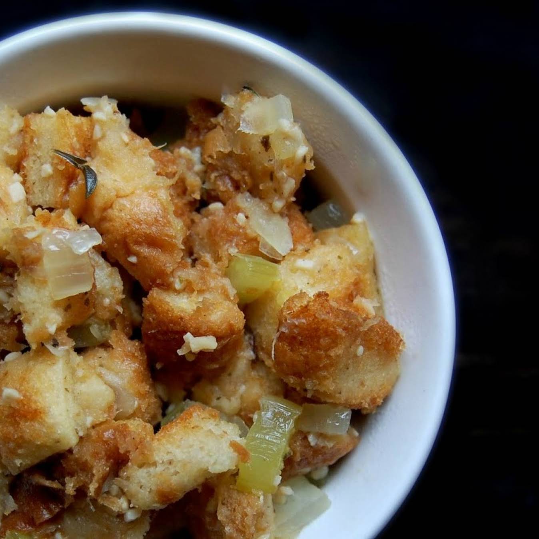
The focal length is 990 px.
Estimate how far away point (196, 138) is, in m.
0.210
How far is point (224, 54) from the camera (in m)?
0.200
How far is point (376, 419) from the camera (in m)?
0.208
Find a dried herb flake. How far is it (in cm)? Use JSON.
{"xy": [83, 168], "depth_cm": 19.1}
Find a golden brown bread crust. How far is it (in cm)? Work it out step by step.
Pixel: (336, 352)
Endpoints: (279, 322), (394, 382)
Apparent size = √((394 - 279)² + (382 - 322)²) = 130 px
Physical size ≈ 2.5 cm
Distance = focal length · physical size / apparent size = 990 · 2.5 / 130 = 19.0 cm
